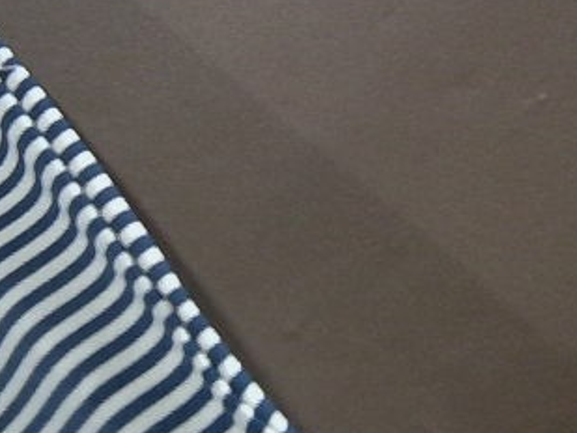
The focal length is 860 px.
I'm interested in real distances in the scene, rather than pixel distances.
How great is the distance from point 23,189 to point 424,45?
9.6cm

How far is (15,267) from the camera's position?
0.630 ft

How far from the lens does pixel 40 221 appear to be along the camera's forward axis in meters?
0.191

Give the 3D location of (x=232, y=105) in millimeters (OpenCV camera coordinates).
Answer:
(-13, -26, 200)

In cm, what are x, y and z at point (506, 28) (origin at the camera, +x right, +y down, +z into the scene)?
(4.9, -4.2, 19.0)

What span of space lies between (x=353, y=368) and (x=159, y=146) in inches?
2.64

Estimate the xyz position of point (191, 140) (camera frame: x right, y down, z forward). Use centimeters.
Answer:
(-2.3, -1.8, 20.1)

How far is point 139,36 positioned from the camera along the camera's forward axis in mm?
204

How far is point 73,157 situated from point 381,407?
0.086 metres

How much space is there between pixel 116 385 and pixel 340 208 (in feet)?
0.199

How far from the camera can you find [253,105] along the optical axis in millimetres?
199

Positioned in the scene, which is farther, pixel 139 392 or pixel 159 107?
pixel 159 107

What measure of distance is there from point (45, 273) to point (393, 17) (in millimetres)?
96

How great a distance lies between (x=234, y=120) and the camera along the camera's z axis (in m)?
0.199

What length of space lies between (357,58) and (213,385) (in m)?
0.078

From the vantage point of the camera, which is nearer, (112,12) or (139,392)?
(139,392)

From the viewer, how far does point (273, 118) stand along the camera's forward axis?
19.8cm

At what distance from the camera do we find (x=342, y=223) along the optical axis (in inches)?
7.67

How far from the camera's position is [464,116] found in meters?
0.191

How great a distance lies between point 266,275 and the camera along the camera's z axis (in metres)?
0.197
